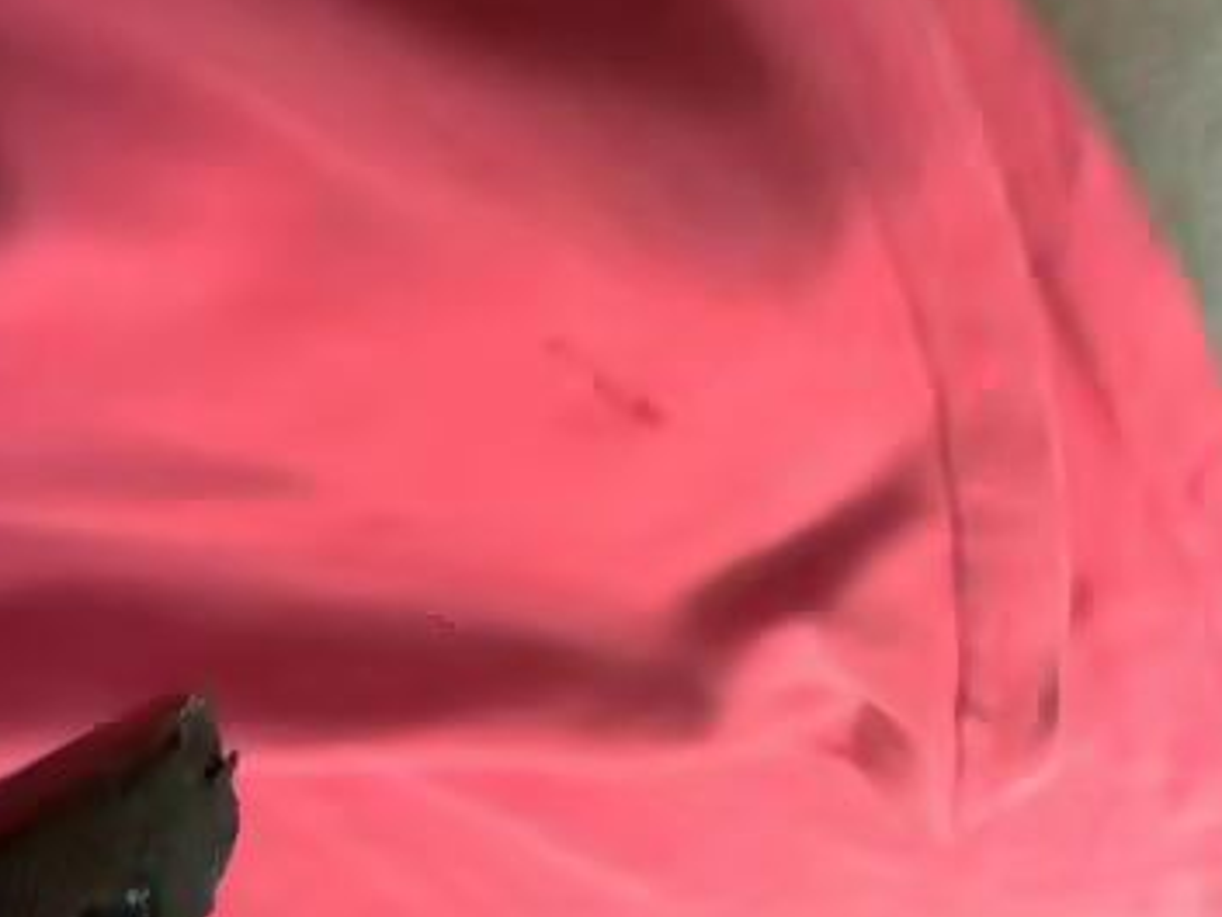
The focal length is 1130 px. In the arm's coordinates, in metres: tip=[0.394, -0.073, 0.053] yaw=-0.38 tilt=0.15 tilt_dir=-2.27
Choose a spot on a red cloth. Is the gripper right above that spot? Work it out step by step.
Red cloth: at (425, 307)
Spot straight below the gripper: (774, 358)
Error right in the image ≈ -0.044 m
Error up in the image ≈ 0.006 m
Image right, in the arm's axes = (cos(yaw), sin(yaw)) = (cos(-0.38), sin(-0.38)) = (0.929, -0.371)
Image up, in the arm's axes = (-sin(yaw), cos(yaw)) = (0.371, 0.929)
Move = error right × image right + error up × image up = -0.044 × (0.929, -0.371) + 0.006 × (0.371, 0.929) = (-0.039, 0.022) m
Goal = tip + move = (0.394, -0.073) + (-0.039, 0.022) = (0.355, -0.051) m
Distance to move = √((-0.039)² + 0.022²) = 0.045 m
Lined up (within 0.02 m)? 0.045 ≥ 0.02, so no
